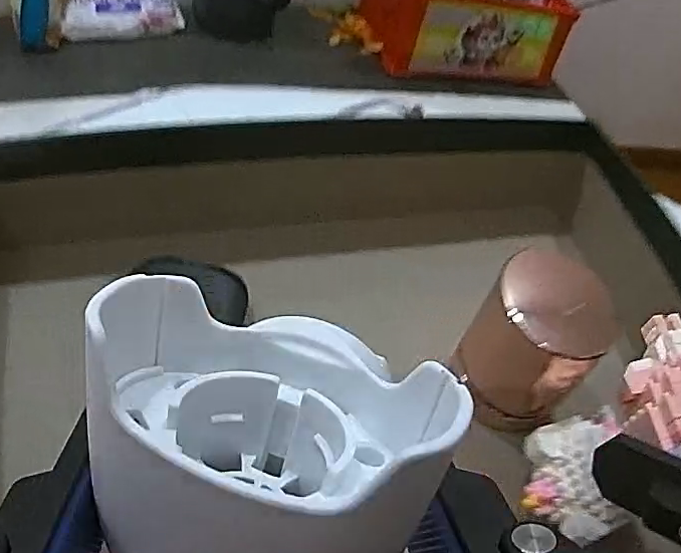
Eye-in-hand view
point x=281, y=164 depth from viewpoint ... 23.5 centimeters
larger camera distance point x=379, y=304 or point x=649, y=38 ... Point x=649, y=38
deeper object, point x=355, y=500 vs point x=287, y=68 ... Point x=287, y=68
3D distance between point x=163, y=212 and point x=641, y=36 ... 144.7 centimeters
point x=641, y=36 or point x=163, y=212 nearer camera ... Point x=163, y=212
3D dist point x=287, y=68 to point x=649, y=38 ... 98.1 centimeters
